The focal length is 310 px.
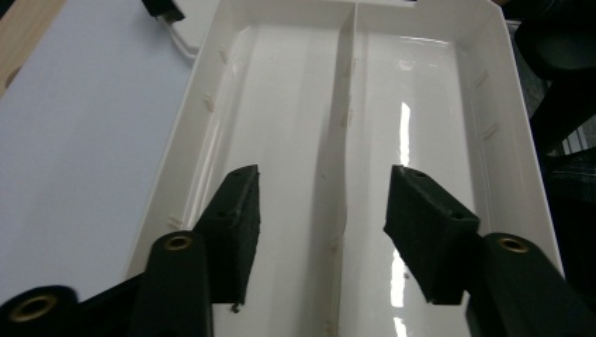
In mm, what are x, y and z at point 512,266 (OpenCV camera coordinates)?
(45, 21, 64)

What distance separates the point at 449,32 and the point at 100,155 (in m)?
0.343

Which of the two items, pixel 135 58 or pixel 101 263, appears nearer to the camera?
pixel 101 263

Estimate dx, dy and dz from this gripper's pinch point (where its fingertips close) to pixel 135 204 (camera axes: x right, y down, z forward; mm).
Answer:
(-157, 25, 163)

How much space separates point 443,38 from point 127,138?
315mm

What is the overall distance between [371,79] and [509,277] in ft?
0.744

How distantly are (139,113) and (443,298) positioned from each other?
1.072 ft

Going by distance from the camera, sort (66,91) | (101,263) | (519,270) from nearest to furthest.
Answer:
(519,270)
(101,263)
(66,91)

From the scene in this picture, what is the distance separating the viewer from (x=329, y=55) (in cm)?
27.3

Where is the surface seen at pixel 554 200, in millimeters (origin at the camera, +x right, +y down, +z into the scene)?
(262, 32, 309)

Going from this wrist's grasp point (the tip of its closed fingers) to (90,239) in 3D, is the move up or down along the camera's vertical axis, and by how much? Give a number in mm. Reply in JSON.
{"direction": "down", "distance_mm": 54}

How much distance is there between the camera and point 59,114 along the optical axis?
317mm

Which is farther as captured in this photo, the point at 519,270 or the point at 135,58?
the point at 135,58

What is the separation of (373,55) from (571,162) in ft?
0.794

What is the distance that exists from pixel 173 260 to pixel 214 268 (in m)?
0.014

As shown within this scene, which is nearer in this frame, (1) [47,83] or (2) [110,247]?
(2) [110,247]

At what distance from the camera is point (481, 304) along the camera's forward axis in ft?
0.225

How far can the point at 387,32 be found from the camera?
0.899ft

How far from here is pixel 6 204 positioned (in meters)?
0.276

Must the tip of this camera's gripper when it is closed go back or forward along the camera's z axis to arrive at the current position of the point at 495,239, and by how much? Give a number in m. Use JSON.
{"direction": "back", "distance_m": 0.041}

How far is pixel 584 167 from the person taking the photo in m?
0.307

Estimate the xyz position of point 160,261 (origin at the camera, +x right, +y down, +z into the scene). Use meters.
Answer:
(-0.028, 0.019, 0.061)

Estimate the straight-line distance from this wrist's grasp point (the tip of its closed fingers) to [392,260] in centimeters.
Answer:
12.5

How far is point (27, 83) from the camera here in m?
0.335

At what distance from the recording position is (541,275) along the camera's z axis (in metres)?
0.061

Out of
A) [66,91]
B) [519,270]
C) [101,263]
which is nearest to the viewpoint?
[519,270]

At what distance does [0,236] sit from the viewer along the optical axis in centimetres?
26.4
